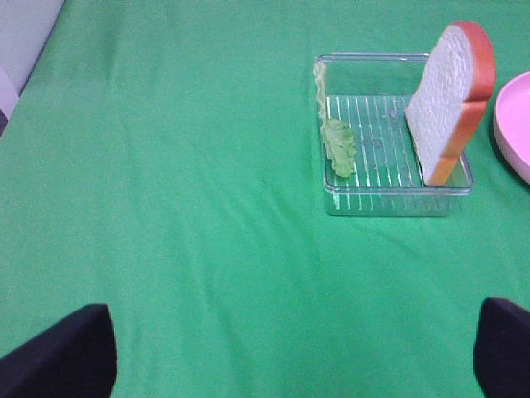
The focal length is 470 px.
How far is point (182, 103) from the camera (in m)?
0.539
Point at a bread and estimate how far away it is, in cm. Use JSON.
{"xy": [445, 111], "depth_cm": 43.3}
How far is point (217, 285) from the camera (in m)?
0.409
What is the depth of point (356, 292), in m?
0.410
